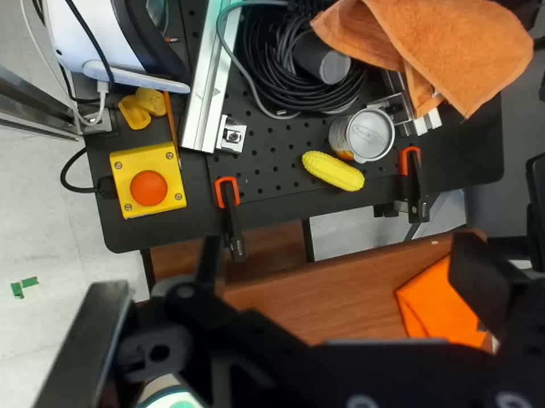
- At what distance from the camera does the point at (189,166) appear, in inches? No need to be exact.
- The point at (189,166) sits about 22 inches away.
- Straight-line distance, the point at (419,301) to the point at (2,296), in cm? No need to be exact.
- Somewhere around 112 centimeters.
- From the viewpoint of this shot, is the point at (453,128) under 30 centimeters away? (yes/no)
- no
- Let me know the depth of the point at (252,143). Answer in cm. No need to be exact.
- Its depth is about 56 centimeters.
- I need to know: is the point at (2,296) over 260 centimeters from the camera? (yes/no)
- no
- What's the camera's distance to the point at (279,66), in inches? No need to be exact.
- The depth is 21 inches.
